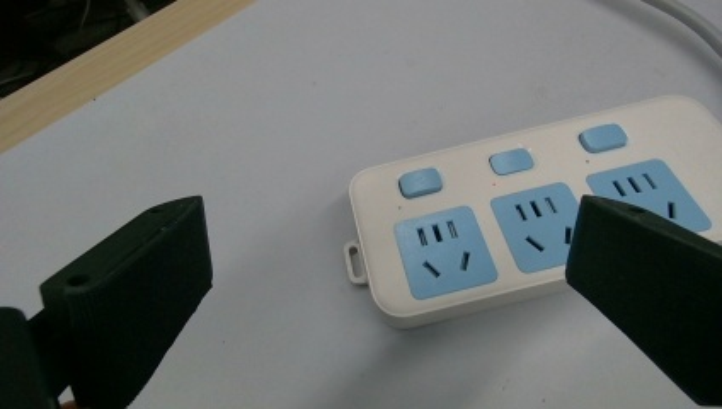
<question>How far off is the point at (x=469, y=280) from whoever took this picture? Use a full sentence.</question>
<answer>The estimated depth of the point at (x=469, y=280) from the camera is 5.6 inches.</answer>
<question>i need the depth for the point at (x=121, y=249)
Use a full sentence.</question>
<answer>The point at (x=121, y=249) sits 2.7 inches from the camera.</answer>
<question>Tell me how far into the scene the point at (x=28, y=133) sits, measured from the camera. Use a full sentence.</question>
<answer>The range from the camera to the point at (x=28, y=133) is 10.6 inches.</answer>
<question>If I'm looking through this camera, how far away is the point at (x=305, y=70)? Use a full sentence.</question>
<answer>The depth at the point at (x=305, y=70) is 9.8 inches.</answer>
<question>Please give distance of the point at (x=121, y=249) from the point at (x=28, y=133). Use a full sentence.</question>
<answer>Measured in 3D, the distance from the point at (x=121, y=249) to the point at (x=28, y=133) is 11.4 inches.</answer>
